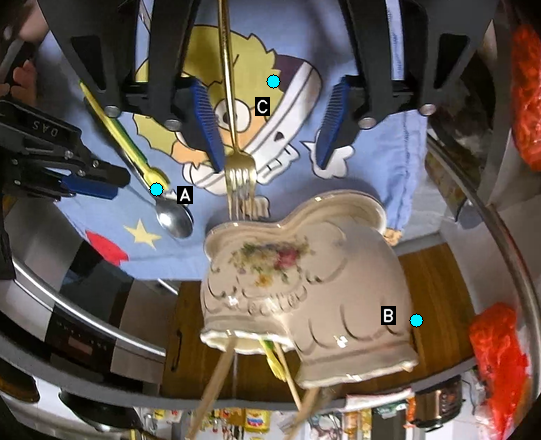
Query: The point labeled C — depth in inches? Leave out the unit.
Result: 4.8
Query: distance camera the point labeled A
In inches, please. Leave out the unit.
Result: 7.3
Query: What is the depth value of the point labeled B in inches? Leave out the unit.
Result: 29.0
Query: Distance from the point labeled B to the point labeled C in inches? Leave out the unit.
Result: 41.4
